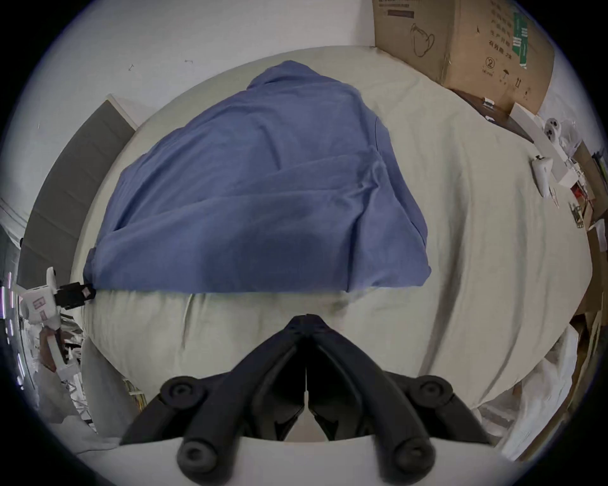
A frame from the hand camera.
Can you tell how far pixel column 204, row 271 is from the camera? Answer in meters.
0.156
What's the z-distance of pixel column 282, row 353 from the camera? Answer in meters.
0.069
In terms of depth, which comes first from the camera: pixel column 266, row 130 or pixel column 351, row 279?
pixel column 351, row 279
